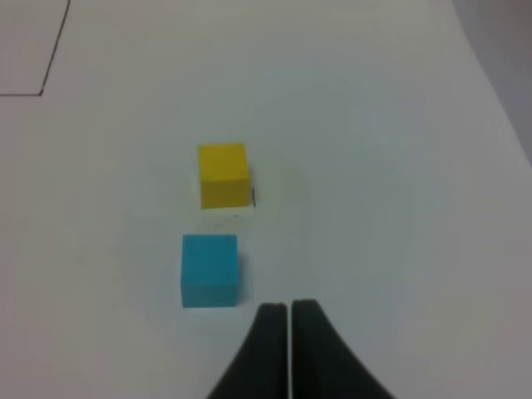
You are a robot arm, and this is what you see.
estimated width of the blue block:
4.0 centimetres
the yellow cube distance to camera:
40.4 centimetres
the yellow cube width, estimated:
4.0 centimetres
